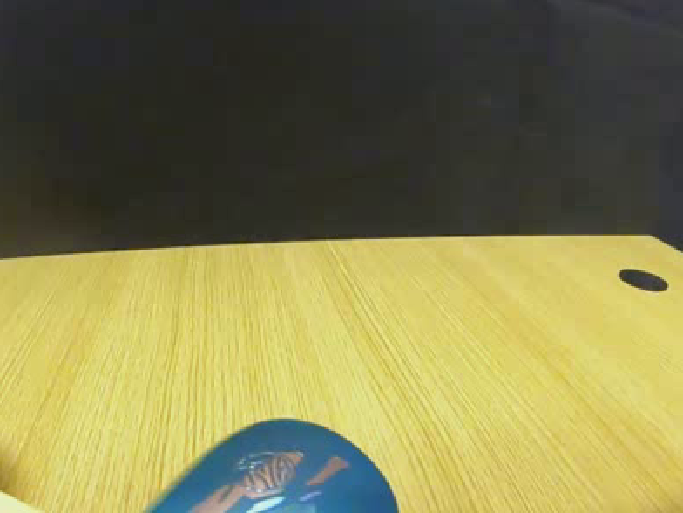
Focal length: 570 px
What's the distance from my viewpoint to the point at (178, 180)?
approximately 53.3 cm
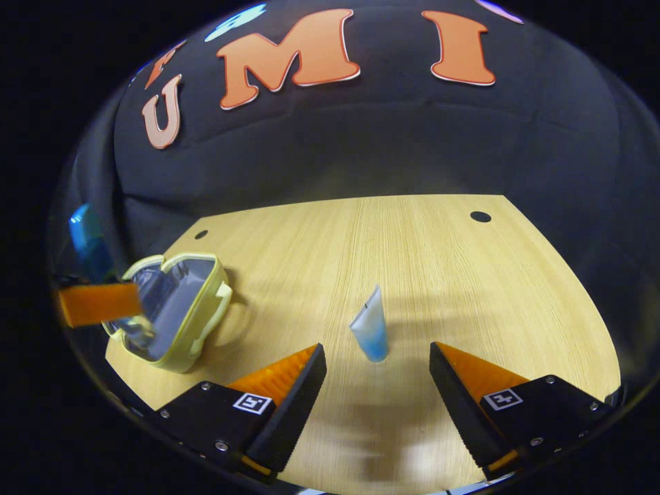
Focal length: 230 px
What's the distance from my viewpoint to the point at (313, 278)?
approximately 38.6 cm
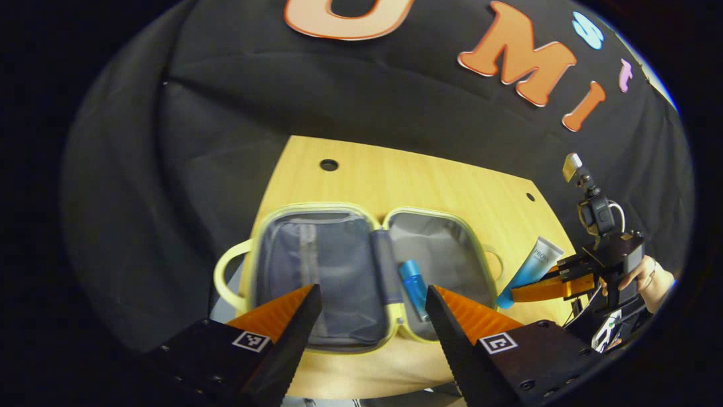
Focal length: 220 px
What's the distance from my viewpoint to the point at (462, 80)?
approximately 43.3 cm
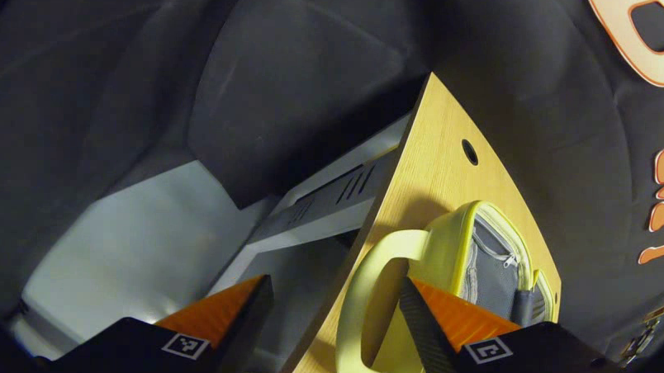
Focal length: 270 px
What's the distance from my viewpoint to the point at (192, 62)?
approximately 46.8 cm
